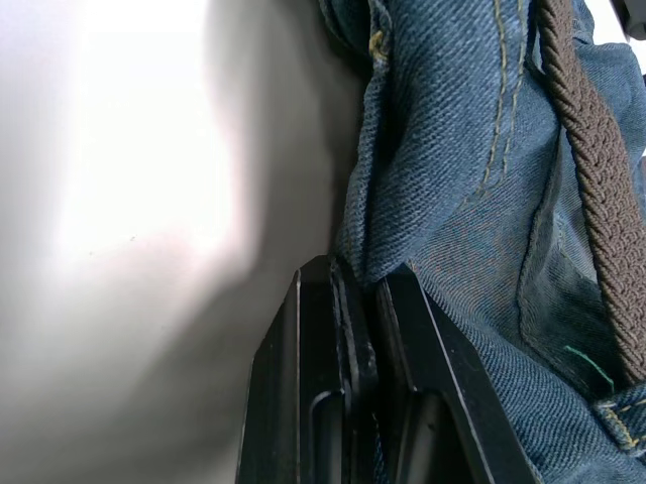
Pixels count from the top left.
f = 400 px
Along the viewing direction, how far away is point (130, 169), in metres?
0.075 metres

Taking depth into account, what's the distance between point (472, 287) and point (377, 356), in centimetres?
5.7 centimetres

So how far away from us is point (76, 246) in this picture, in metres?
0.070 metres

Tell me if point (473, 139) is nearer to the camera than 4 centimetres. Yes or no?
No

